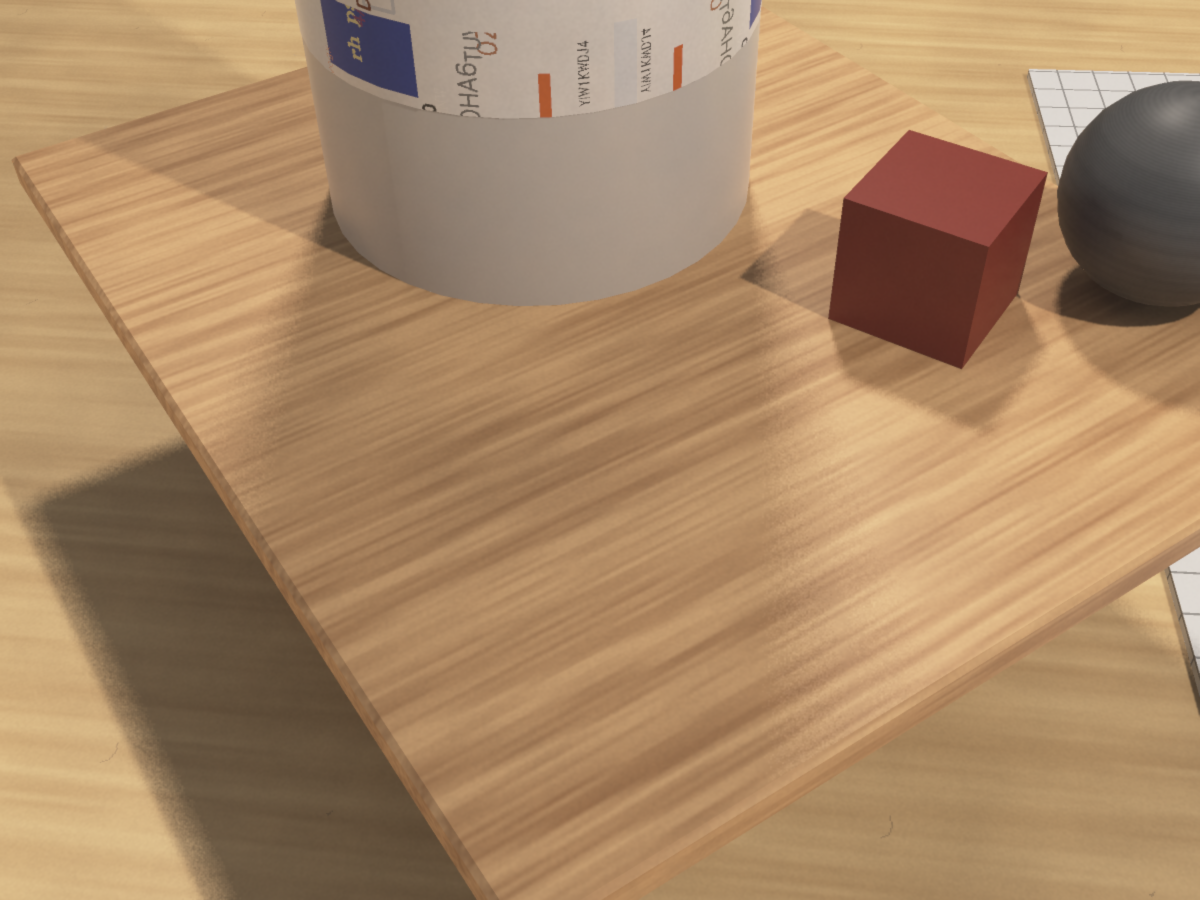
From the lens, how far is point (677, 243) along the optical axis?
0.852ft

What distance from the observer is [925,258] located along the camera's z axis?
0.765ft

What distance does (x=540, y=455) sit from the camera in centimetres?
22.9

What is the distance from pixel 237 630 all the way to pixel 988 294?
0.555 feet

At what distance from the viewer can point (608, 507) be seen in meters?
0.220

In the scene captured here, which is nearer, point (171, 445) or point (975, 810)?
point (975, 810)

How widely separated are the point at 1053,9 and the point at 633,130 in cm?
31.7

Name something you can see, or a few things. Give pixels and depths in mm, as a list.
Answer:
- cube (934, 246): 231 mm

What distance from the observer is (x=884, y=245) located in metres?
0.236

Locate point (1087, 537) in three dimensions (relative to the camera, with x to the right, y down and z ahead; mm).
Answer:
(76, 14, 214)

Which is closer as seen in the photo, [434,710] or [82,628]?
[434,710]

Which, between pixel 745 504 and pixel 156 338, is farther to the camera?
pixel 156 338

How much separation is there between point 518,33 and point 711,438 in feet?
0.241

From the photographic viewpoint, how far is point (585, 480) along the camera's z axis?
0.225m

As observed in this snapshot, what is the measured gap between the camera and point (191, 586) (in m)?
0.302

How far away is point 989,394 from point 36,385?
24.2 centimetres

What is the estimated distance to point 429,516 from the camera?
219 millimetres

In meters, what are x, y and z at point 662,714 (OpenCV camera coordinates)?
(0.009, 0.037, 0.191)
